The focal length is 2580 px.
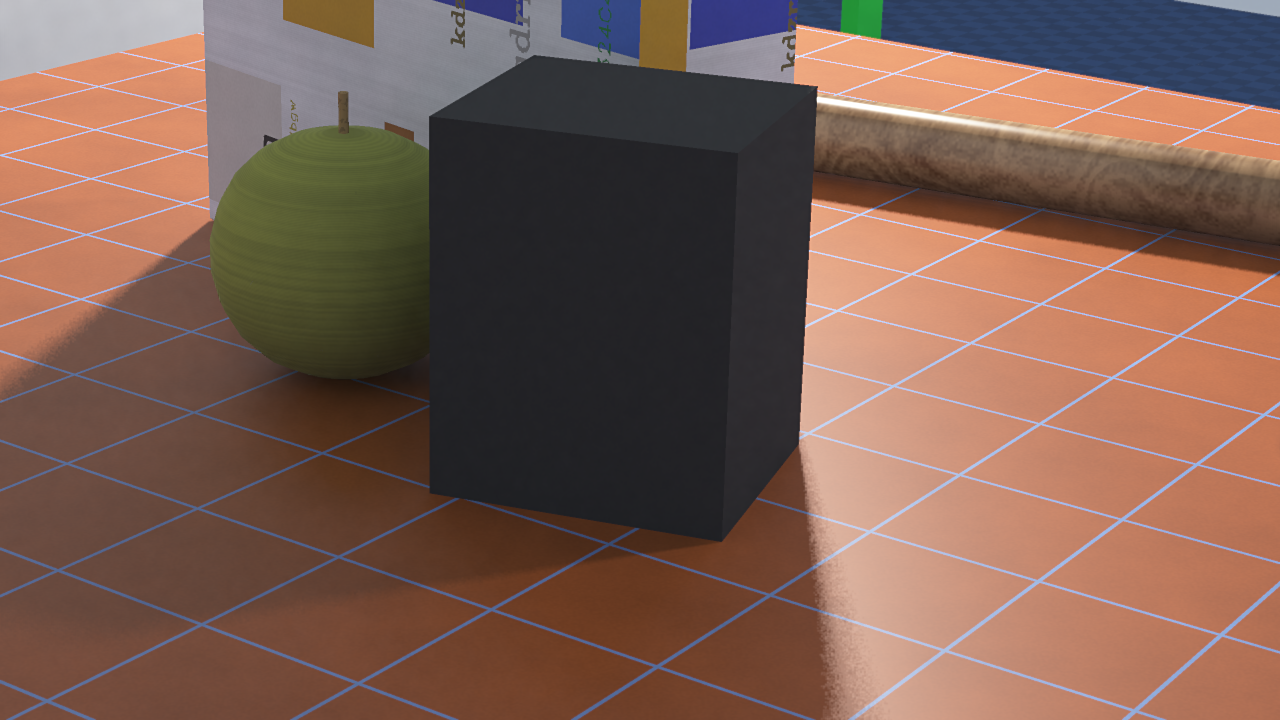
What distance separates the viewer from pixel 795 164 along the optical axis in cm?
57.3

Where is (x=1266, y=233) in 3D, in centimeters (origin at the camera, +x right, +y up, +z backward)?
(18.5, 3.7, -76.1)

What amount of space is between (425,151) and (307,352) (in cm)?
5.8

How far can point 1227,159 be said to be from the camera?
76.6 cm

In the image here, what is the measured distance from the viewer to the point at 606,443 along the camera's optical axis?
560mm

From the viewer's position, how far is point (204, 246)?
0.742 m

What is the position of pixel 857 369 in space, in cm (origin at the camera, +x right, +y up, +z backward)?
(5.6, -0.2, -66.1)

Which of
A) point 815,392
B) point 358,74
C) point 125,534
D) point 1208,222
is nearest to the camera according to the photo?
point 125,534

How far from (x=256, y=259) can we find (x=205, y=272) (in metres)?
0.110

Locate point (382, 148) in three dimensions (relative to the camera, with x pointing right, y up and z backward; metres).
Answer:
(-0.062, 0.051, -0.625)

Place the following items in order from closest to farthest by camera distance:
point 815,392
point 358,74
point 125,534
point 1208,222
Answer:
point 125,534
point 815,392
point 358,74
point 1208,222

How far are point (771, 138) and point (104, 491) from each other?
0.168m

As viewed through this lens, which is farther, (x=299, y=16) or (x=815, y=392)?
(x=299, y=16)

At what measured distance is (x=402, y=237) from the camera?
0.614 m

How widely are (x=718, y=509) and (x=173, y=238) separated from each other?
255 mm

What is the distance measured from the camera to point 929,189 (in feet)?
2.665

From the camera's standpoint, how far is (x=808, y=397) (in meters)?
0.642

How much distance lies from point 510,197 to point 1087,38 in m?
4.828

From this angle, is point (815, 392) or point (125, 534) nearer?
point (125, 534)

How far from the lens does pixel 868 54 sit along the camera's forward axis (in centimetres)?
98.8

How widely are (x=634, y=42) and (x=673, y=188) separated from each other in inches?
3.29

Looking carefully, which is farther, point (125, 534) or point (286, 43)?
point (286, 43)

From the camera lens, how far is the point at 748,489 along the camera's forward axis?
57.3 cm
